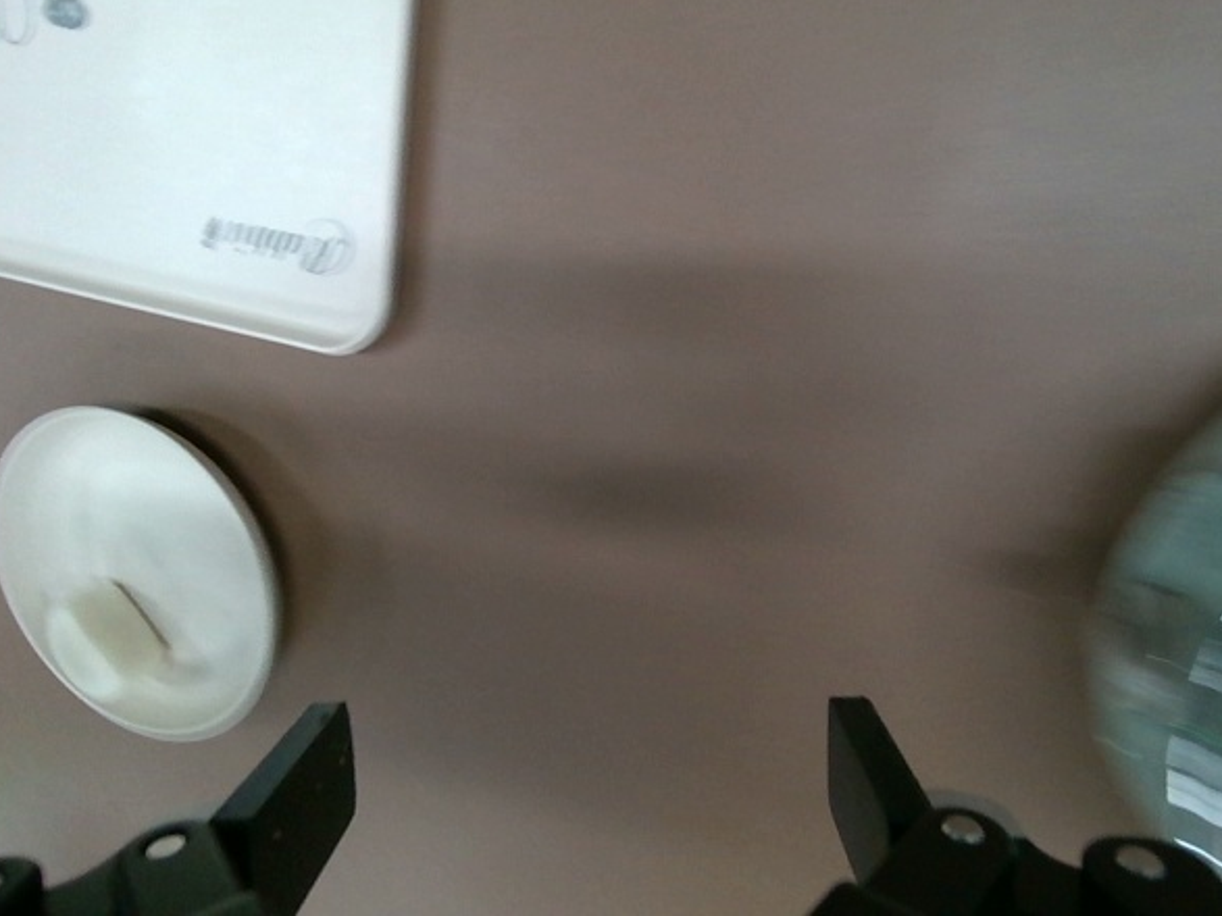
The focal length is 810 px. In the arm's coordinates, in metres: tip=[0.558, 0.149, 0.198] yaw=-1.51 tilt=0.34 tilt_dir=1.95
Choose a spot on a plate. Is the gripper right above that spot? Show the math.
Plate: pixel (180, 542)
Spot straight below the gripper: (762, 459)
Error right in the picture ~ -0.330 m
Error up in the picture ~ -0.069 m
Picture right, in the arm's axes = (cos(yaw), sin(yaw)) = (cos(-1.51), sin(-1.51)) = (0.061, -0.998)
Picture up, in the arm's axes = (-sin(yaw), cos(yaw)) = (0.998, 0.061)
Move = error right * picture right + error up * picture up = -0.330 * (0.061, -0.998) + (-0.069) * (0.998, 0.061) = (-0.089, 0.325) m
New position = tip + move = (0.558, 0.149) + (-0.089, 0.325) = (0.469, 0.474) m
Length of the move = sqrt((-0.089)**2 + 0.325**2) = 0.337 m
Lined up (within 0.02 m)? 0.337 >= 0.02, so no
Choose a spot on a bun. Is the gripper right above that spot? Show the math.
Bun: pixel (115, 631)
Spot straight below the gripper: (762, 459)
Error right in the picture ~ -0.383 m
Error up in the picture ~ -0.129 m
Picture right, in the arm's axes = (cos(yaw), sin(yaw)) = (cos(-1.51), sin(-1.51)) = (0.061, -0.998)
Picture up, in the arm's axes = (-sin(yaw), cos(yaw)) = (0.998, 0.061)
Move = error right * picture right + error up * picture up = -0.383 * (0.061, -0.998) + (-0.129) * (0.998, 0.061) = (-0.152, 0.374) m
New position = tip + move = (0.558, 0.149) + (-0.152, 0.374) = (0.406, 0.523) m
Length of the move = sqrt((-0.152)**2 + 0.374**2) = 0.404 m
Lined up (within 0.02 m)? 0.404 >= 0.02, so no
